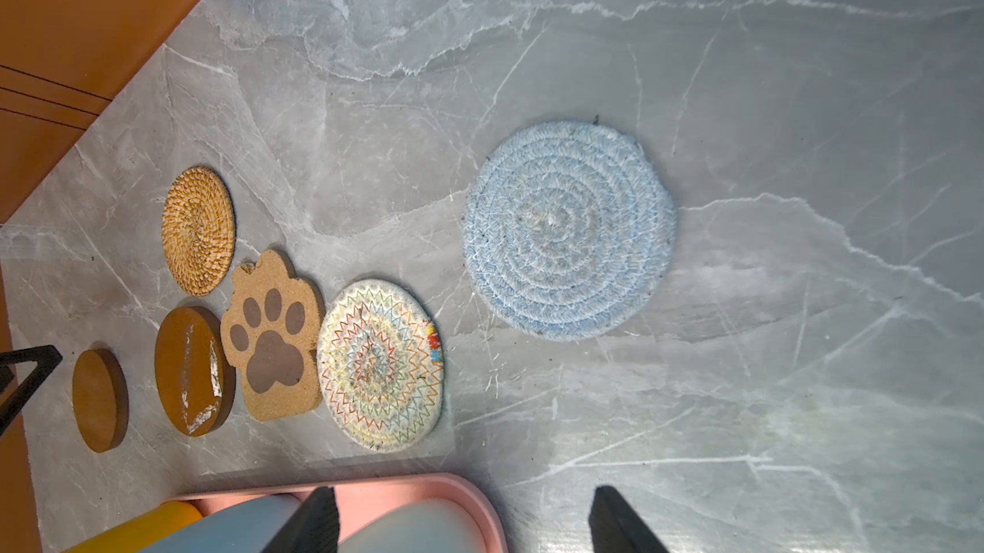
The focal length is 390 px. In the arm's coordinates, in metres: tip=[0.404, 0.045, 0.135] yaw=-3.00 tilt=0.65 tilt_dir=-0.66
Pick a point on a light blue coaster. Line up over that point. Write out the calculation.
Light blue coaster: pixel (570, 229)
Spot straight below the gripper: (574, 384)
Gap right in the picture ≈ -0.001 m
Gap up in the picture ≈ 0.075 m
Picture right, in the arm's axes = (cos(yaw), sin(yaw)) = (cos(-3.00), sin(-3.00)) = (-0.990, -0.141)
Picture up, in the arm's axes = (-sin(yaw), cos(yaw)) = (0.141, -0.990)
Move = gap right × picture right + gap up × picture up = -0.001 × (-0.990, -0.141) + 0.075 × (0.141, -0.990) = (0.012, -0.074) m
New position = tip + move = (0.404, 0.045) + (0.012, -0.074) = (0.416, -0.029) m
Distance to move = √(0.012² + (-0.074)²) = 0.075 m
Lined up before moving (within 0.02 m)? 0.075 ≥ 0.02, so no
